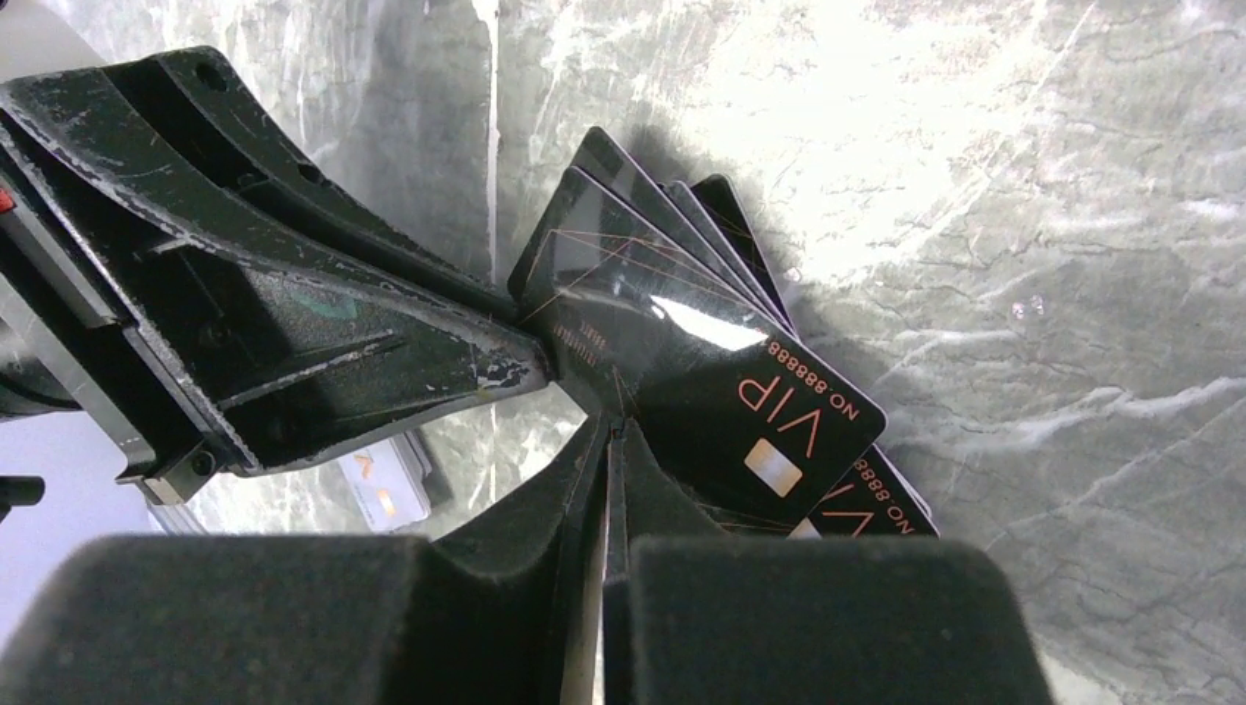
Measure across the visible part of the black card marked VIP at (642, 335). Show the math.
Physical size ≈ 8.8 cm
Edges: (529, 245), (831, 485)
Apparent size = √((831 - 529)² + (485 - 245)²) = 386 px
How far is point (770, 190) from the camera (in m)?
0.125
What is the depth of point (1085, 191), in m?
0.093
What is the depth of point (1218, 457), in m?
0.092
